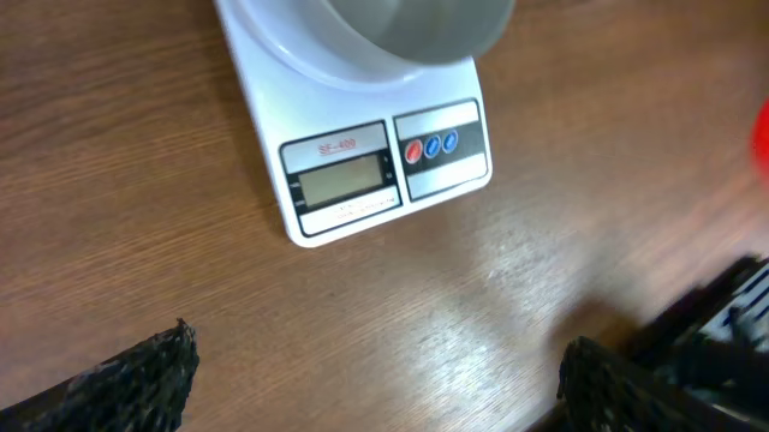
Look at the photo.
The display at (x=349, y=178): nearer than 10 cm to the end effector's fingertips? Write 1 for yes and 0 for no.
0

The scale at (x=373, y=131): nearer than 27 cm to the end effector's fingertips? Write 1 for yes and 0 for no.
1

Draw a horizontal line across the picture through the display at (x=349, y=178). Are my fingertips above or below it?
below

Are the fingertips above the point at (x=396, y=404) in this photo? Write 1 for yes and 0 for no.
1

